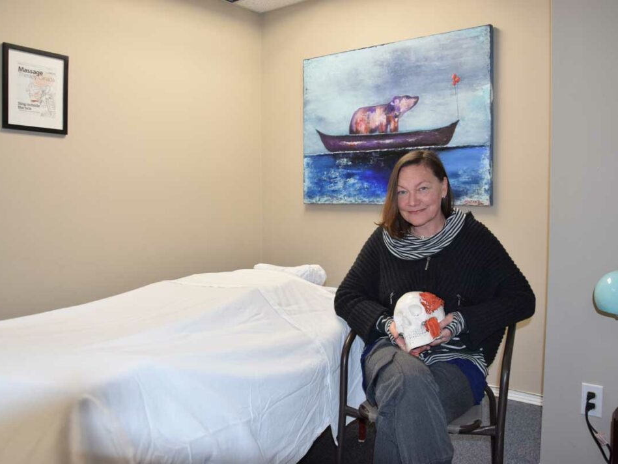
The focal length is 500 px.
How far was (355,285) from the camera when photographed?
196 cm

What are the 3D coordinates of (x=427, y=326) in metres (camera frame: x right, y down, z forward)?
(0.38, 0.30, 1.63)

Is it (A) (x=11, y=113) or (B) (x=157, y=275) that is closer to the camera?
(A) (x=11, y=113)

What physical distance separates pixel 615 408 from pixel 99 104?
2710mm

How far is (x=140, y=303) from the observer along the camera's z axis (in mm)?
2062

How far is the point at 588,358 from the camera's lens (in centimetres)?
190

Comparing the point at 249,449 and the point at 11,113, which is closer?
the point at 249,449

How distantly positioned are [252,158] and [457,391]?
241 cm

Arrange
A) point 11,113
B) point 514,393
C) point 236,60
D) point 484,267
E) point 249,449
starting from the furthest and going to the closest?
point 236,60, point 514,393, point 11,113, point 484,267, point 249,449

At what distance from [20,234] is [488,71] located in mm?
2490

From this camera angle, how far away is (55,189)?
2476 mm

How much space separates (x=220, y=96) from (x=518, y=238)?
206 cm

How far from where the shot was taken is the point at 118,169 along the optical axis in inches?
109

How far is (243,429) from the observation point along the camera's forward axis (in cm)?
149

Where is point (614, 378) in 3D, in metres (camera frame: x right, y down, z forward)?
(1.12, 0.54, 1.85)

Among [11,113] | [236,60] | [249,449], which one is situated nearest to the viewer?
[249,449]

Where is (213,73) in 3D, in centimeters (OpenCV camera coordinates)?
(-62, -103, 329)

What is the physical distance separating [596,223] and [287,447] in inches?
53.5

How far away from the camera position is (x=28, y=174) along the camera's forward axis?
238cm

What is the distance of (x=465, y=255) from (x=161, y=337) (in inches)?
43.1

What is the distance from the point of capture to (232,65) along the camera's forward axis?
11.3 ft

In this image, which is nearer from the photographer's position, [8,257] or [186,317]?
[186,317]

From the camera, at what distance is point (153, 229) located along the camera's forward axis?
297cm
